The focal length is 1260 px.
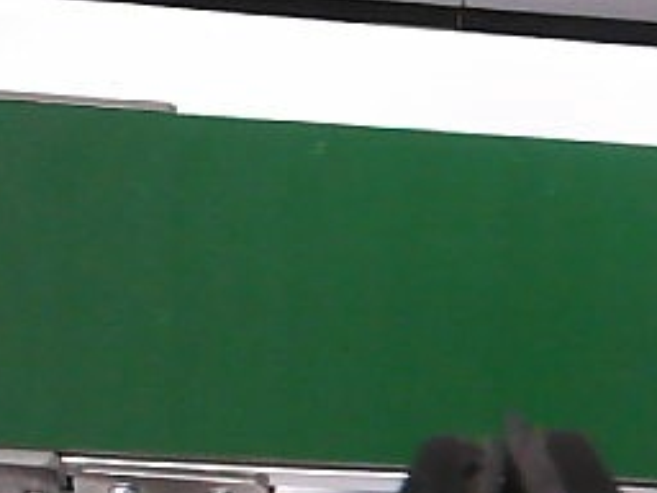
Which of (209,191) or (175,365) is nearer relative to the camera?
(175,365)

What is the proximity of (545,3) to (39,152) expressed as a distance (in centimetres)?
28.5

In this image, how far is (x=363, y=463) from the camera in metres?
0.332

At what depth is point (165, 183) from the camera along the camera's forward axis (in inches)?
16.39

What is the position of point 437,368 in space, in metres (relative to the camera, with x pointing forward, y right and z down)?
(0.356, 0.031, 0.035)

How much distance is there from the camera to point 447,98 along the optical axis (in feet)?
1.881

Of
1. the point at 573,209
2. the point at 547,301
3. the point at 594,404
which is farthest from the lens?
the point at 573,209

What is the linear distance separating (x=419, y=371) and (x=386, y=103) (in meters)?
0.236

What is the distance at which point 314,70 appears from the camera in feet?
1.934

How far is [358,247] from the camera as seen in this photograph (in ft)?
1.292

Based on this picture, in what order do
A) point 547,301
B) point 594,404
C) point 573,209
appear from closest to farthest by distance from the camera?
point 594,404 → point 547,301 → point 573,209

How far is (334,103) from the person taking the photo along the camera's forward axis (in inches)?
22.40

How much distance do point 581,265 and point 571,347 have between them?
3.6cm

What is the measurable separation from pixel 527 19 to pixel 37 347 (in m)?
0.341

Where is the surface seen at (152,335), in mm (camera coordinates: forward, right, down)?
(367, -49, 25)

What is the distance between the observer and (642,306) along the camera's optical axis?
37.3 cm

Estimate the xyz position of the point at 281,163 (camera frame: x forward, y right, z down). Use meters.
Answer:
(0.424, -0.016, -0.028)

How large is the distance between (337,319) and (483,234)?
5.9cm

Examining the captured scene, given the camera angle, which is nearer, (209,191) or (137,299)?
(137,299)

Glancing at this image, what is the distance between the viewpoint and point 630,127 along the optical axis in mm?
558

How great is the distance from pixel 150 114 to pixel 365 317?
12.0 centimetres

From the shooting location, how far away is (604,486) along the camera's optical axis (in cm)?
10.3

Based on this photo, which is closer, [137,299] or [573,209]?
[137,299]
